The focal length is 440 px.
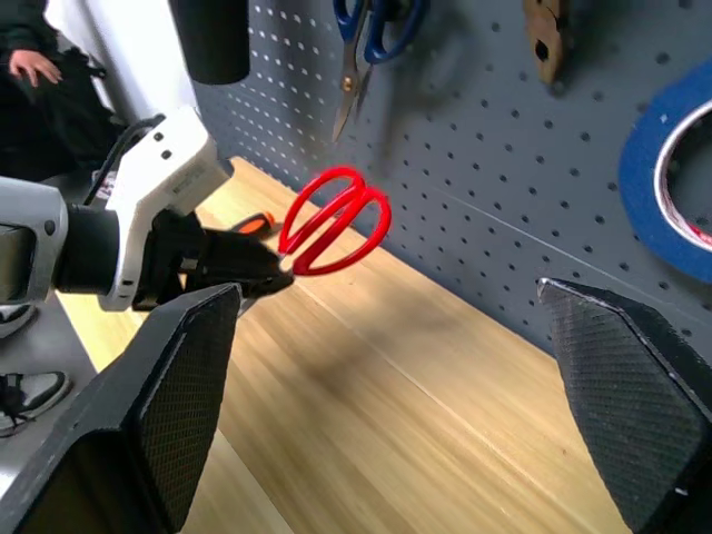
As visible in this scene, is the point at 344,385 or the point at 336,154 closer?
the point at 344,385

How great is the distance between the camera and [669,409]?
0.205 ft

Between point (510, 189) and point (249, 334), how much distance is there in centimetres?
25.4

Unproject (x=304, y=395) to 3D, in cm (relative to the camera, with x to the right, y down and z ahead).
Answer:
(-3.5, 10.3, 35.3)

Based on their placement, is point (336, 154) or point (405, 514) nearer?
point (405, 514)

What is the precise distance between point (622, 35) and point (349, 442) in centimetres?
29.8

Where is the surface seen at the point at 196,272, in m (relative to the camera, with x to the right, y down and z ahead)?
(-0.087, 0.003, 0.253)

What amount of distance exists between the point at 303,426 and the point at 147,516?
0.283m

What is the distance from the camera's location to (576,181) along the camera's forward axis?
0.274 metres

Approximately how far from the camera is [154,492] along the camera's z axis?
0.063 m

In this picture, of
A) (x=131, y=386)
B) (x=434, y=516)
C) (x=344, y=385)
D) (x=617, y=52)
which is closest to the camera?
(x=131, y=386)

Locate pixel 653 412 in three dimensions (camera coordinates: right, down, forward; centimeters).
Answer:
(4.6, 2.2, 6.6)

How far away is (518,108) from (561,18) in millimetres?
68

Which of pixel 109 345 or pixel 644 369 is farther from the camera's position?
pixel 109 345

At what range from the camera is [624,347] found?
0.073 metres

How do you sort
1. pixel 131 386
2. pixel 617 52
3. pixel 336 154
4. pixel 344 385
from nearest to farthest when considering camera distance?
pixel 131 386 < pixel 617 52 < pixel 344 385 < pixel 336 154

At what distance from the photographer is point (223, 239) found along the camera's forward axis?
0.266 meters

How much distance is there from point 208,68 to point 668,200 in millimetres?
382

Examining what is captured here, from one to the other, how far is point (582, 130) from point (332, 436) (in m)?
0.265

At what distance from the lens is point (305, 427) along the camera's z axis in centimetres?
33.3

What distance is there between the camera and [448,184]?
367 millimetres

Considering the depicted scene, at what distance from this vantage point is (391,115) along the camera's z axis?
0.373 m

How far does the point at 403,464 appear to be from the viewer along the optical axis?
30.8 centimetres
